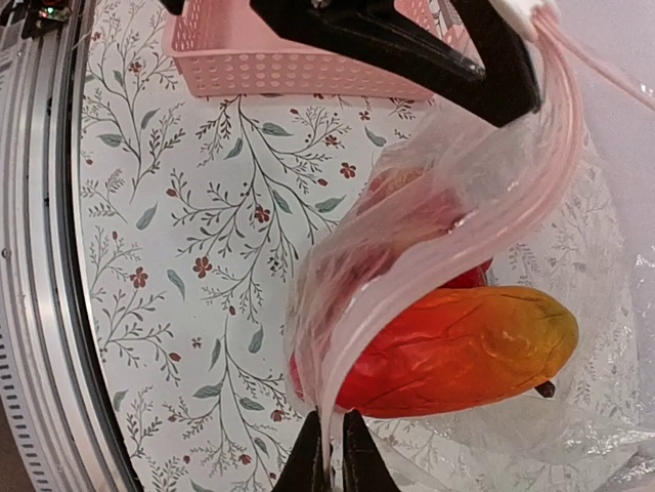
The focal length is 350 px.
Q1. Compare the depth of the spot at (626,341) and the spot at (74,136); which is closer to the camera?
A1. spot at (74,136)

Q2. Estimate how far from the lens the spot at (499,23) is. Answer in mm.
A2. 64

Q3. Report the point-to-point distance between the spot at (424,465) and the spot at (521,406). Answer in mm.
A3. 137

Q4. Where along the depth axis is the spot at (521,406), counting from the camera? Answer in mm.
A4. 339

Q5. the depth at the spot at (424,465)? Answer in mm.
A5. 309

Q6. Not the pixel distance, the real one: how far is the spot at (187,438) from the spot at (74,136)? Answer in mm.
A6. 332

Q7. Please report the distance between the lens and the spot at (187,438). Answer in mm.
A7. 274

